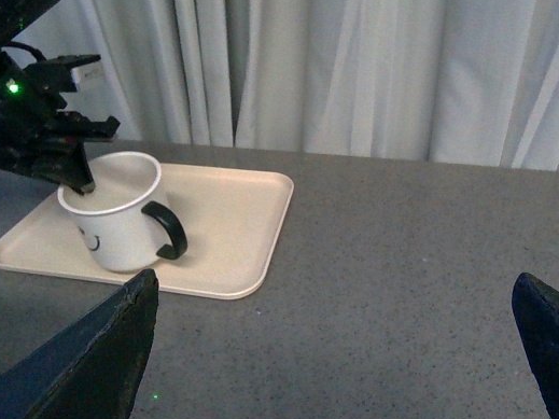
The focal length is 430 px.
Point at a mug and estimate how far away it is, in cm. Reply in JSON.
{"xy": [129, 228], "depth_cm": 40.6}
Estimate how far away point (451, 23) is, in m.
0.529
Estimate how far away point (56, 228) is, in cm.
51.3
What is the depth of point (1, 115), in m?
0.342
